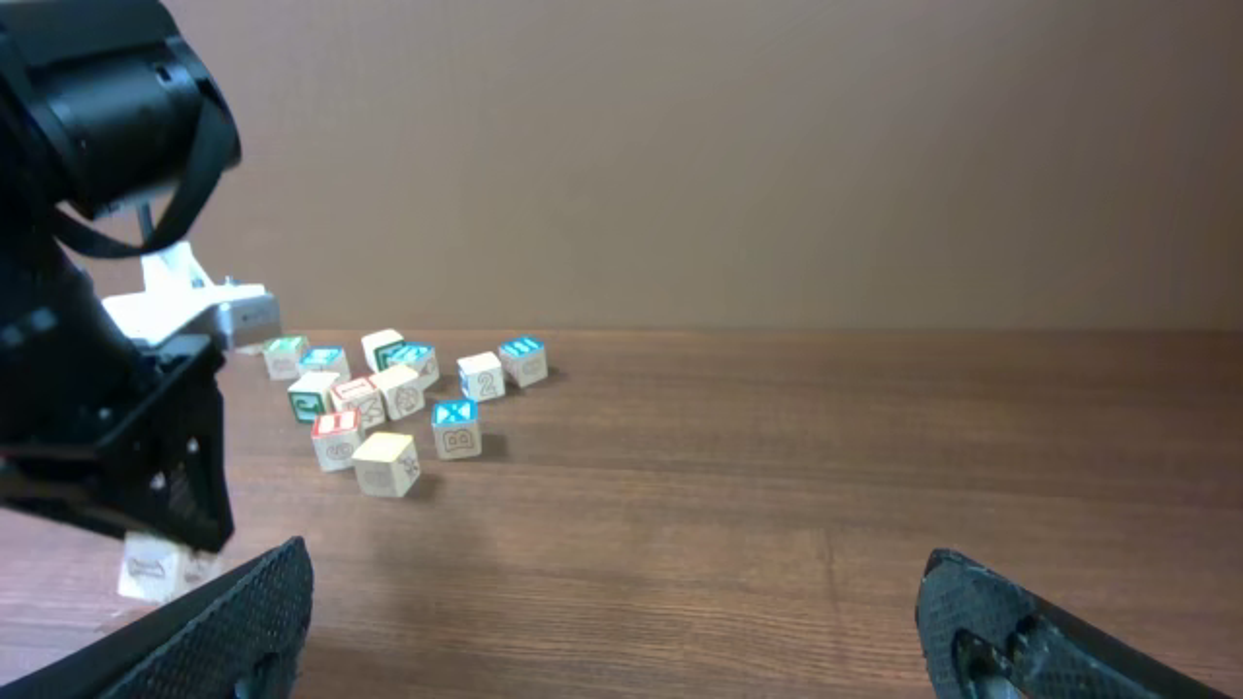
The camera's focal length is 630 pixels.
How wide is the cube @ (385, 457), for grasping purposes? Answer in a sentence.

For the cube @ (385, 457), the width is 1.6 in.

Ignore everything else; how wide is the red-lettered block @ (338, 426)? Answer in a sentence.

Measured across, the red-lettered block @ (338, 426) comes to 1.3 in.

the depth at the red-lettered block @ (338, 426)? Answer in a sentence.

The z-distance from the camera to the red-lettered block @ (338, 426) is 17.3 in.

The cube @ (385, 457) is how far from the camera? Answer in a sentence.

Looking through the camera, the cube @ (385, 457) is about 15.8 in away.

